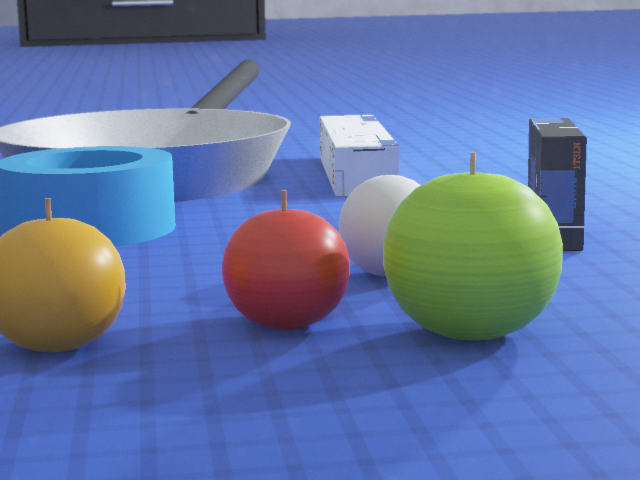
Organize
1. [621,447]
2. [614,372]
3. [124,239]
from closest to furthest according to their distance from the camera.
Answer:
1. [621,447]
2. [614,372]
3. [124,239]

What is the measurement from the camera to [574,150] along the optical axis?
2.350 ft

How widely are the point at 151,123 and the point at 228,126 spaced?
0.07 metres

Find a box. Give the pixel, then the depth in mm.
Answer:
(356, 151), 903 mm

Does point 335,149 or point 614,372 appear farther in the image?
point 335,149

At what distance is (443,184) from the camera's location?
54.7 cm

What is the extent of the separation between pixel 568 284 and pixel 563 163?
0.307 feet

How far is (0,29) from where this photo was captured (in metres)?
3.41

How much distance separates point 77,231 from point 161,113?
0.56 meters

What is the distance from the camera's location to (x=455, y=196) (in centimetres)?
53.7

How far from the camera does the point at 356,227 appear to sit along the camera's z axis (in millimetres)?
655

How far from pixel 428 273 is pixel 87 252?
151 millimetres

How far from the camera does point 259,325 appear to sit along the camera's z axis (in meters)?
0.59

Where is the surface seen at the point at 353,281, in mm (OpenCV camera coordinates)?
(19, 23, 671)

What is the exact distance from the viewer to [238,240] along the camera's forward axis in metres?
0.57

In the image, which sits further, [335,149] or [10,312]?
[335,149]

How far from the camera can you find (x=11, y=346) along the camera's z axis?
0.57m

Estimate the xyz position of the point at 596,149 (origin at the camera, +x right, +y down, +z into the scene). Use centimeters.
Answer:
(25.2, -8.2, 110.7)
